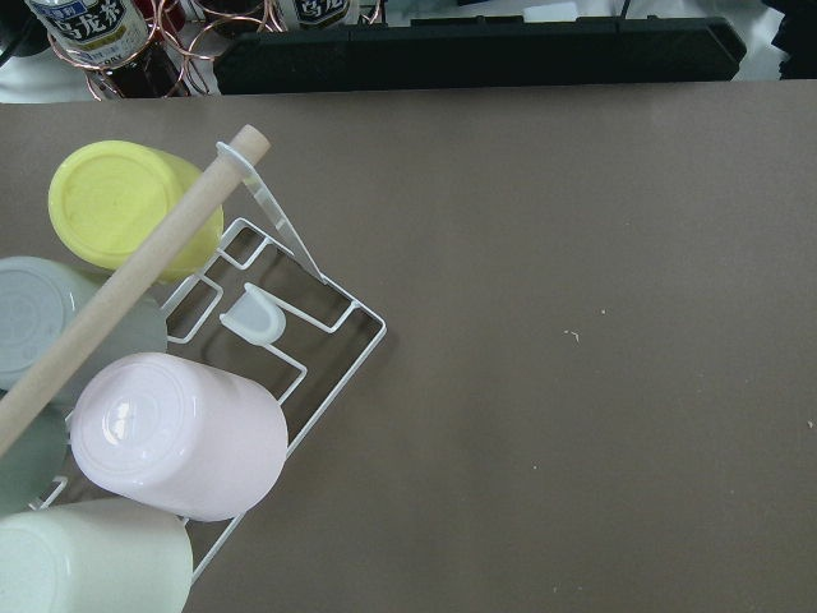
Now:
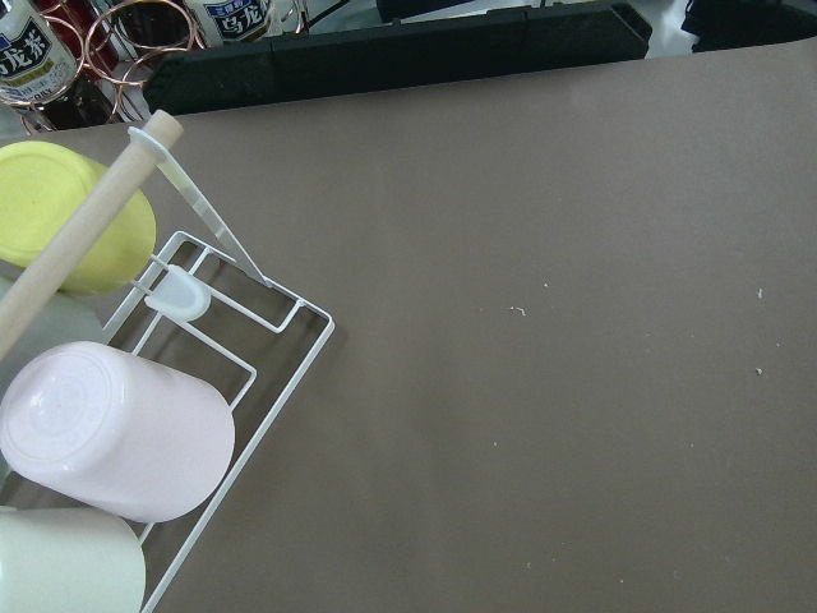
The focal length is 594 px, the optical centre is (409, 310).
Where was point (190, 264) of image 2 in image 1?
[249, 253]
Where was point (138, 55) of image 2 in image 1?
[206, 18]
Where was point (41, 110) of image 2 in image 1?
[109, 74]
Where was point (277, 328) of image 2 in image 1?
[330, 329]
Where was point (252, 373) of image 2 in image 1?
[302, 371]
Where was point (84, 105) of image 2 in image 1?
[150, 68]
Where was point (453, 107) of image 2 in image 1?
[527, 114]
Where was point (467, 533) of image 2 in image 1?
[498, 551]
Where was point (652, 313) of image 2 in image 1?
[709, 352]
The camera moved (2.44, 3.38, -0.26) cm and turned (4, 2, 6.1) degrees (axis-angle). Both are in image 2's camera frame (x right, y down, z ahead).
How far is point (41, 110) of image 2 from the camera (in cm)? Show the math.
In image 1: (109, 74)
Lens distortion: small
With the camera's turn undone = (109, 74) rotated by (-4, -2, -6.1) degrees = (69, 151)
Disparity in y = 151 - 110 = 41 px
Pixels from centre = 151 - 310 = -159 px
Depth = (focal length · move down - pixels from centre · move ahead) / disparity = (594 · 3.38 - (-159) · (-0.26)) / 41 = (2007.72 - 41.34) / 41 = 1966.38 / 41 = 48.0 cm
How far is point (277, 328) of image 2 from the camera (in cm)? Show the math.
In image 1: (330, 329)
Lens distortion: small
With the camera's turn undone = (330, 329) rotated by (-4, -2, -6.1) degrees = (313, 380)
Disparity in y = 380 - 328 = 52 px
Pixels from centre = 380 - 310 = 70 px
Depth = (focal length · move down - pixels from centre · move ahead) / disparity = (594 · 3.38 - 70 · (-0.26)) / 52 = (2007.72 - (-18.2)) / 52 = 2025.92 / 52 = 39.0 cm
